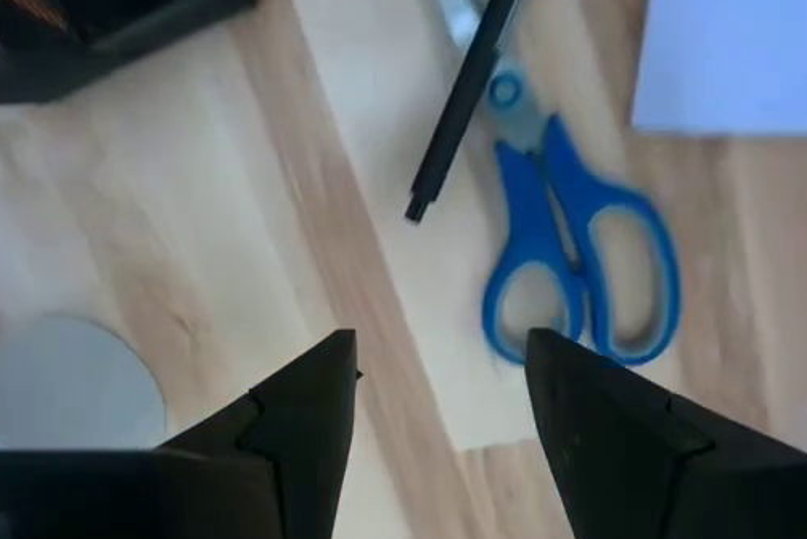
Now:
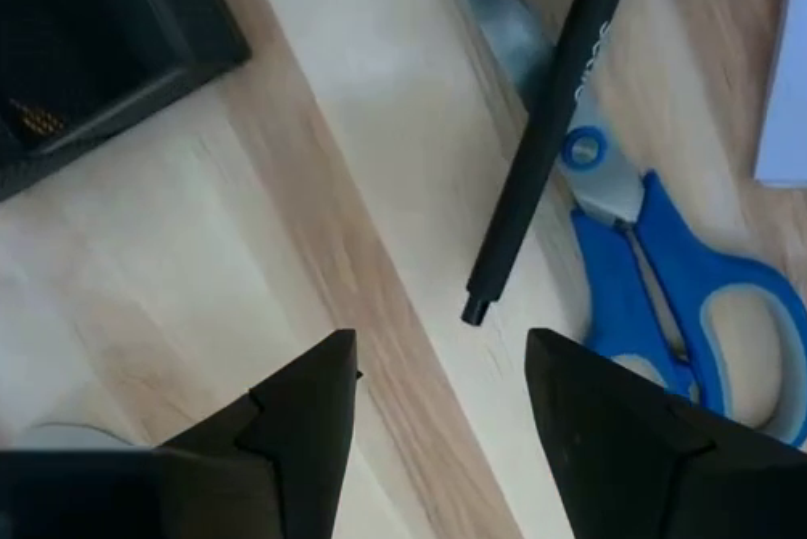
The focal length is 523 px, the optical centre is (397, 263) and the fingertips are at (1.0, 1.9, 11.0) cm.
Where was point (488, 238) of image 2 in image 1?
[429, 151]
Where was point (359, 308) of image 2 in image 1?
[325, 214]
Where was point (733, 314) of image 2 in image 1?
[616, 233]
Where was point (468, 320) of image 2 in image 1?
[411, 217]
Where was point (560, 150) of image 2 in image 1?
[486, 88]
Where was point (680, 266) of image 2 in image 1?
[576, 190]
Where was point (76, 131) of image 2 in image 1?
[108, 39]
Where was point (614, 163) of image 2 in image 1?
[527, 103]
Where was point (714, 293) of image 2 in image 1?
[601, 211]
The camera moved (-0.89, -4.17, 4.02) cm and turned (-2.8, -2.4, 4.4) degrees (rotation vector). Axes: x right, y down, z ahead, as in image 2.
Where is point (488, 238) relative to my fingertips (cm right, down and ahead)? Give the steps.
Same point in image 1: (429, 151)
Lens distortion: small
Without the rotation = (429, 151) rotated by (2.8, 2.4, -4.4) degrees = (442, 121)
Parallax in y = 121 - 238 = -117 px
Pixels from centre = 121 - 263 = -142 px
Depth = (focal length * move down - pixels from centre * move ahead) / parallax = (523 * (-4.17) - (-142) * 4.02) / (-117) = (-2180.91 - (-570.84)) / (-117) = -1610.07 / (-117) = 13.8 cm
Right of the camera = (x - centre x) * depth / focal length = (488 - 397) * 13.8 / 523 = 2.4 cm
Down from the camera = (y - centre y) * depth / focal length = (238 - 263) * 13.8 / 523 = -0.7 cm
From the fingertips = (right, down, depth) - fingertips = (2.4, -0.7, 13.8) - (1.0, 1.9, 11.0) = (1.4, -2.6, 2.8) cm
Between the fingers? no
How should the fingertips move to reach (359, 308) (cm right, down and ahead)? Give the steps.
Same point in image 1: (325, 214)
Lens distortion: small
Without the rotation = (325, 214) rotated by (2.8, 2.4, -4.4) degrees = (342, 193)
Parallax in y = 193 - 308 = -115 px
Pixels from centre = 193 - 263 = -70 px
Depth = (focal length * move down - pixels from centre * move ahead) / parallax = (523 * (-4.17) - (-70) * 4.02) / (-115) = (-2180.91 - (-281.4)) / (-115) = -1899.51 / (-115) = 16.5 cm
Right of the camera = (x - centre x) * depth / focal length = (359 - 397) * 16.5 / 523 = -1.2 cm
Down from the camera = (y - centre y) * depth / focal length = (308 - 263) * 16.5 / 523 = 1.4 cm
From the fingertips = (right, down, depth) - fingertips = (-1.2, 1.4, 16.5) - (1.0, 1.9, 11.0) = (-2.2, -0.5, 5.5) cm
Between the fingers? no
